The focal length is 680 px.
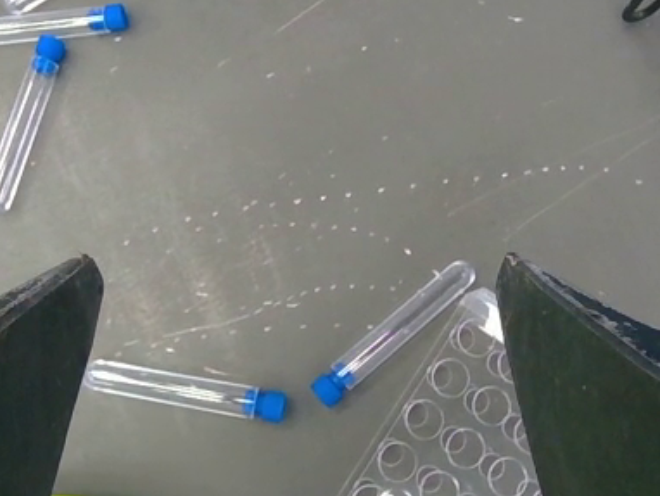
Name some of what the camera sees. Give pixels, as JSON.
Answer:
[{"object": "clear perforated tube rack", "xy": [450, 464]}]

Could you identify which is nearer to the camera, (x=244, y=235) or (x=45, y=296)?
(x=45, y=296)

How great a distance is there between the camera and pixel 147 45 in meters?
0.324

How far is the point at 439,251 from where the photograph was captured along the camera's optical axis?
312mm

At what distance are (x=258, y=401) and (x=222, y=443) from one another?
0.026 meters

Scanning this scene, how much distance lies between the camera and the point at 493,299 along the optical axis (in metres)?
0.307

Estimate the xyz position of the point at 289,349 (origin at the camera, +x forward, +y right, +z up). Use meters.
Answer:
(0.304, -0.018, -0.045)

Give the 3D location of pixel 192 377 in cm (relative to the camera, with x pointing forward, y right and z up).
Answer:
(30.1, -6.0, -5.6)

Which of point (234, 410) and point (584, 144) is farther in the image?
point (584, 144)

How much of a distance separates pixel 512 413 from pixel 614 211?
10.4cm

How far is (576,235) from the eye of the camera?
0.314m

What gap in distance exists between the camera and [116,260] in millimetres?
309

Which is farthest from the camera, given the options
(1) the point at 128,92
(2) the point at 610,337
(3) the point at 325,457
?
(1) the point at 128,92

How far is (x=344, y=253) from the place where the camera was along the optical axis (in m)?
0.311

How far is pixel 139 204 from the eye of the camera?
0.313m

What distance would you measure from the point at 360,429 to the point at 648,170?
0.590 ft

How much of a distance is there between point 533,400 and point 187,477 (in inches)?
7.99

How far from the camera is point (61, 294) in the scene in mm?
127
